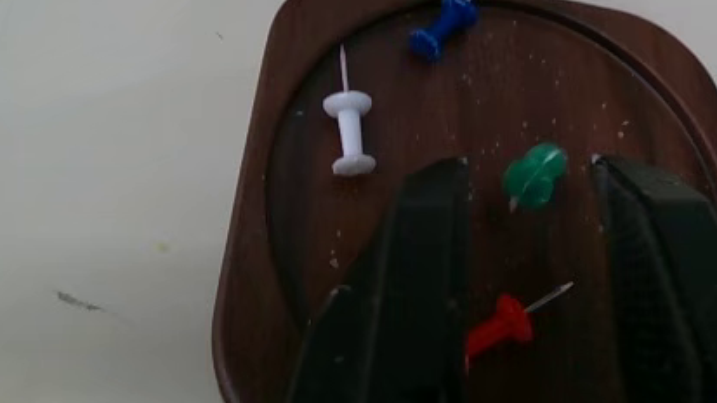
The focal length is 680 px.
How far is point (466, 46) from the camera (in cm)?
14.2
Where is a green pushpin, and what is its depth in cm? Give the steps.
Position in the image: (532, 174)
Opposite edges: (509, 202), (562, 149)
Span in pixels = √((562 - 509)² + (202 - 149)²) = 75 px
Physical span ≈ 1.4 cm
Depth = focal length × physical span / span in pixels = 680 × 1.4 / 75 = 12.7 cm
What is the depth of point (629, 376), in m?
0.079
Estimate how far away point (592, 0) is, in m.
0.166
